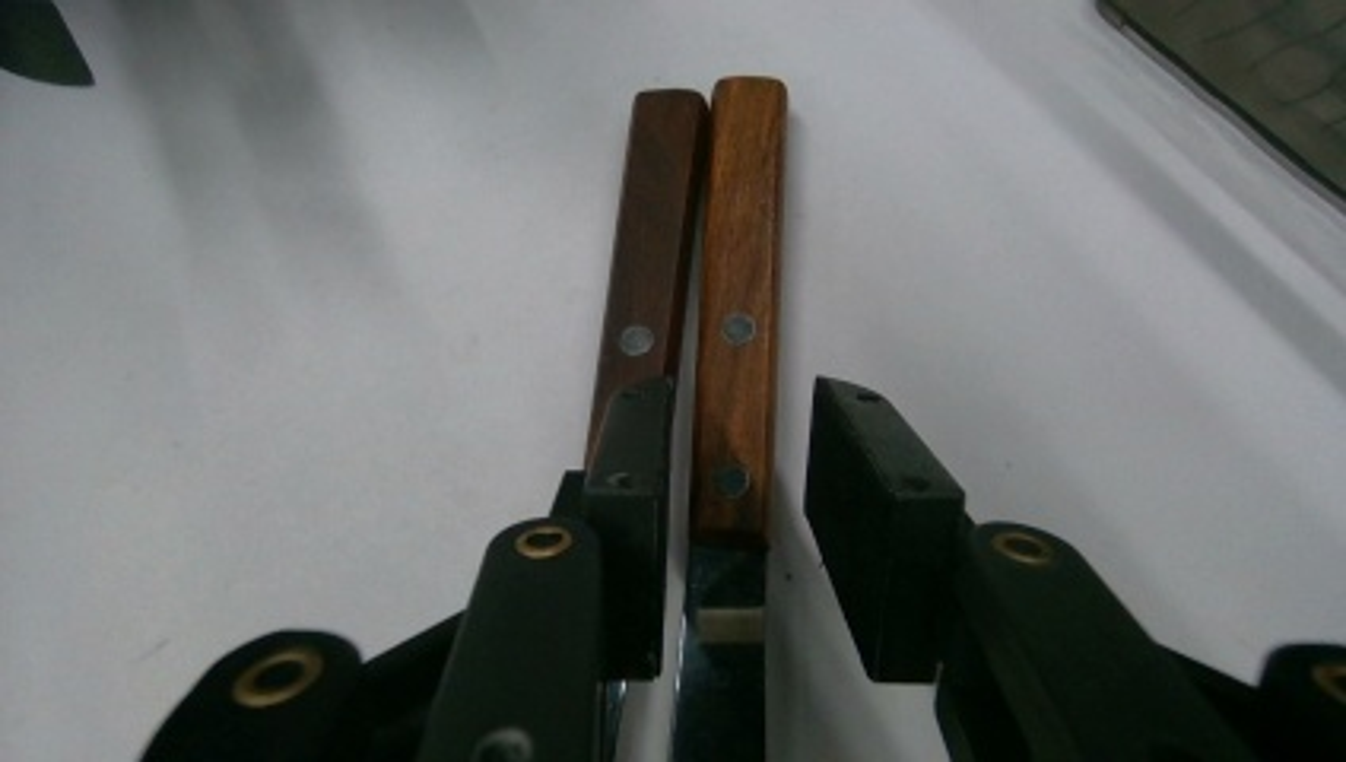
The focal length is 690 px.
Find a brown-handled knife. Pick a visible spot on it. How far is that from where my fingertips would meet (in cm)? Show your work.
Where the fingertips would meet: pixel (726, 421), depth ≈ 11.2 cm
Brown-handled knife: pixel (722, 671), depth ≈ 8.3 cm
Ahead = object depth − fingertip depth = 8.3 − 11.2 = -2.9 cm
Right of the fingertips ≈ -0.3 cm
Down from the fingertips ≈ 2.9 cm
Distance = √(ahead² + right² + down²) = √((-2.9)² + (-0.3)² + 2.9²) = 4.1 cm
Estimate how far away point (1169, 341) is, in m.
0.125
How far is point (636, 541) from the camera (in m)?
0.066
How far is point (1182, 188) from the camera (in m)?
0.138
